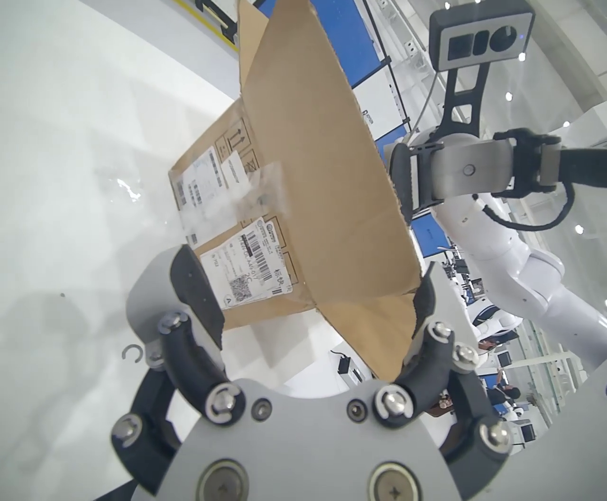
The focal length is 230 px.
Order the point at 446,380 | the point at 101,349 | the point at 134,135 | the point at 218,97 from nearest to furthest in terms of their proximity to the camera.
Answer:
1. the point at 446,380
2. the point at 101,349
3. the point at 134,135
4. the point at 218,97

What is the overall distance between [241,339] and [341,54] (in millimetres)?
3050

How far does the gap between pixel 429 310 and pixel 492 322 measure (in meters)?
1.949

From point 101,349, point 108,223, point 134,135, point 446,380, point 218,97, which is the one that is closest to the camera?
point 446,380

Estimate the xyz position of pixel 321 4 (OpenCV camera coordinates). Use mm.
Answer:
(96, -2163, 1844)

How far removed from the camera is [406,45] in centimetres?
461.8

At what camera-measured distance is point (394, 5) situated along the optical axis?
4338 mm

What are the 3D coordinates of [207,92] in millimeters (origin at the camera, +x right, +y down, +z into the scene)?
(-208, -319, 442)

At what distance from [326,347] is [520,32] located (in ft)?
1.706

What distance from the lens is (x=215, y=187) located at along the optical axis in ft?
0.876

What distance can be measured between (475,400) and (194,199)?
0.322 m

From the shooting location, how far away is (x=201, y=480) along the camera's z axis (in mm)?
46

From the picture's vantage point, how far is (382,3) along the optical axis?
4.267 meters

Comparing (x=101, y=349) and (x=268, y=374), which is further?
(x=268, y=374)

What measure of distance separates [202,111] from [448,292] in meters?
0.497

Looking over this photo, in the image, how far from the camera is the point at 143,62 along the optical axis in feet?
1.101

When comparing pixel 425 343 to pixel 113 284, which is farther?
pixel 113 284

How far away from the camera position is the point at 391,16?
14.289 feet

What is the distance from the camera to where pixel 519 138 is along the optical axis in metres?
0.143

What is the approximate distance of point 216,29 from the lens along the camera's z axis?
178.6 centimetres

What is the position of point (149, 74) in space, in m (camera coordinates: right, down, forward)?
(-0.257, -0.280, 0.339)

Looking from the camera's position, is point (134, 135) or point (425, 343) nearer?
point (425, 343)
